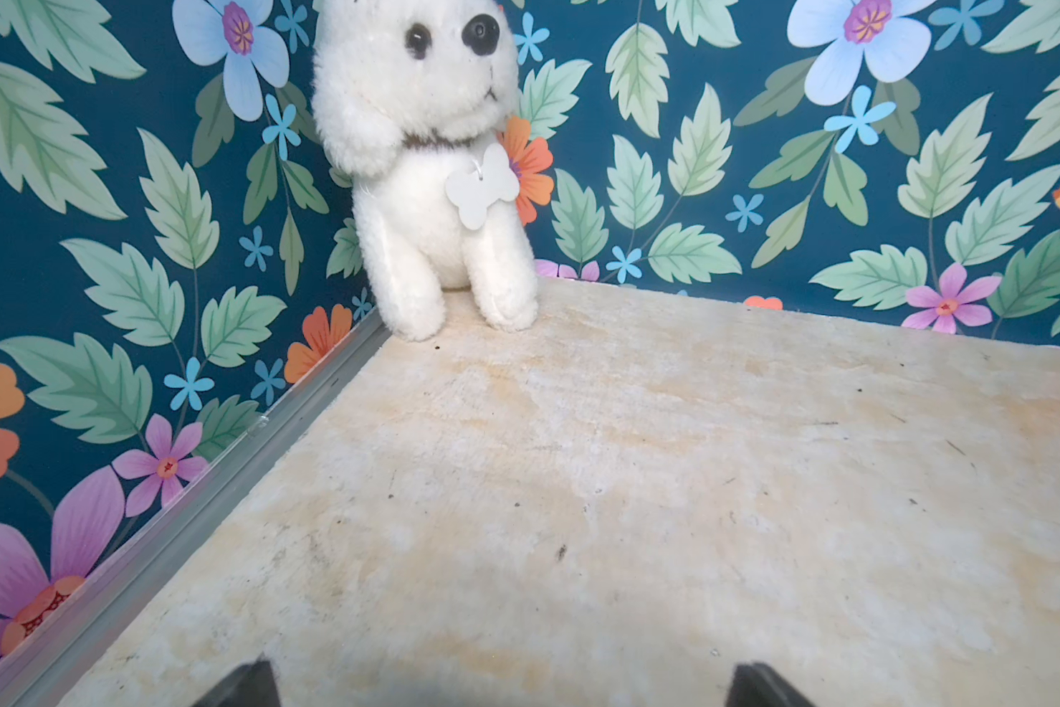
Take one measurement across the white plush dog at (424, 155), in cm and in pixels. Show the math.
Actual span ≈ 11.5 cm
Endpoints: (335, 164), (502, 149)
Span in the image = sqrt((502 - 335)^2 + (164 - 149)^2) = 168 px
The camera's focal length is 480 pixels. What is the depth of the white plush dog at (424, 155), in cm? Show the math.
Distance = focal length * actual span / span in the image = 480 * 11.5 / 168 = 32.9 cm
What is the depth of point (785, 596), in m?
0.212
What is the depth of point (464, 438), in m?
0.292
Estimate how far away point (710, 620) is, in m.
0.204
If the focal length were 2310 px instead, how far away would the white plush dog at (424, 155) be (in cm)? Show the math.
Distance = focal length * actual span / span in the image = 2310 * 11.5 / 168 = 158.1 cm
